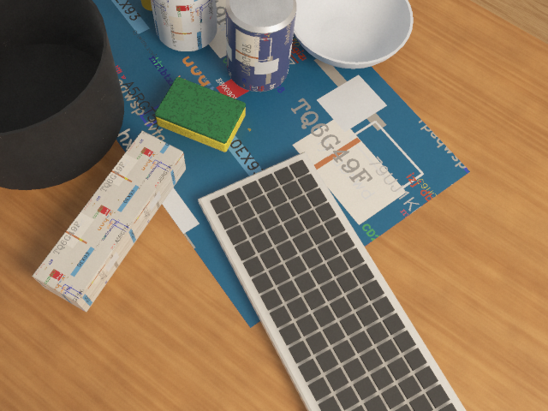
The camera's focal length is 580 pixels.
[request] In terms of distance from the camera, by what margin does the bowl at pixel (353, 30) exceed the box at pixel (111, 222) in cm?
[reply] 16.2
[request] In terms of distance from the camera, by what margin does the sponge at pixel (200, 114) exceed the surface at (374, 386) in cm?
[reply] 9.6
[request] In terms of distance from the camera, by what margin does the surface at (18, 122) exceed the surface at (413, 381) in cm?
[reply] 10.1
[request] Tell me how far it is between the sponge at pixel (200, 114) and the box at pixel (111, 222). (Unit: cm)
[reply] 15.8
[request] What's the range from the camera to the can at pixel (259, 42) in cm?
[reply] 60.4
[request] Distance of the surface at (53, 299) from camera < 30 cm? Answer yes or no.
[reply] no
